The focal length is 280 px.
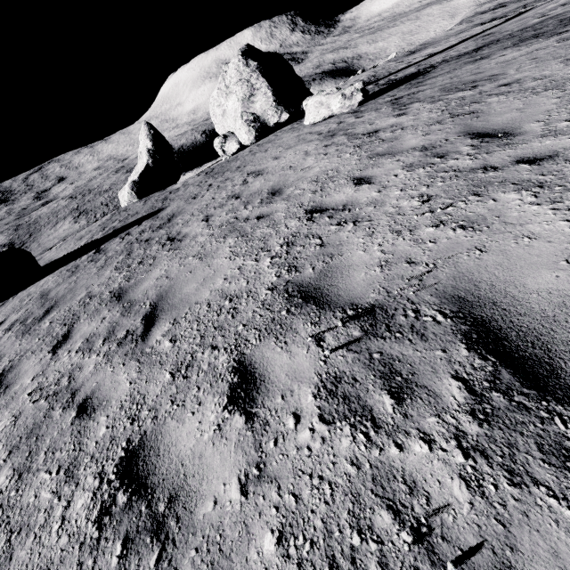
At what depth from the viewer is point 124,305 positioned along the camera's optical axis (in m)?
4.98

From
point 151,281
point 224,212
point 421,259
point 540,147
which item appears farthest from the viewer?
point 224,212

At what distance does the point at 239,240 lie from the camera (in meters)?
5.15

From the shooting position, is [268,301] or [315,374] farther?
[268,301]

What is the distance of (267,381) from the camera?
239 centimetres

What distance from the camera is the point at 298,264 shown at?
367cm

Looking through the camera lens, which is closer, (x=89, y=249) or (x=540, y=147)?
(x=540, y=147)

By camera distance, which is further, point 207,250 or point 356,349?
point 207,250

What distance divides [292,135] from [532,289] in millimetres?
13228

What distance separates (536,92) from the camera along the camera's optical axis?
4.94 m

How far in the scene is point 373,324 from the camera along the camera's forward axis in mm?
2422

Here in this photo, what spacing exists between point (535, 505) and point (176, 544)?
1.91m

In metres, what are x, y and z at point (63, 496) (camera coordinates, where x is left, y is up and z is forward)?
(1.79, -1.71, 2.31)

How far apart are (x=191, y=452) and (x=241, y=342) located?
1.06m

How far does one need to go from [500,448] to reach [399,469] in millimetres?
524

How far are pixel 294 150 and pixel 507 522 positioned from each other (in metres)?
10.3

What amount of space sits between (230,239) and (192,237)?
154 centimetres

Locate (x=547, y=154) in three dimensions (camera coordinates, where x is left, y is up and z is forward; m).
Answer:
(-3.05, 1.52, 3.32)

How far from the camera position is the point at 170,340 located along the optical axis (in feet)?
11.4

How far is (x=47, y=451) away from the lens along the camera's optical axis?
2809 millimetres

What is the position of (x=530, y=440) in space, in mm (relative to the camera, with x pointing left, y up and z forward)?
(-1249, -791, 1450)

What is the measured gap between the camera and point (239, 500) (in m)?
1.76

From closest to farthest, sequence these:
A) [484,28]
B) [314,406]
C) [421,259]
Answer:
[314,406], [421,259], [484,28]
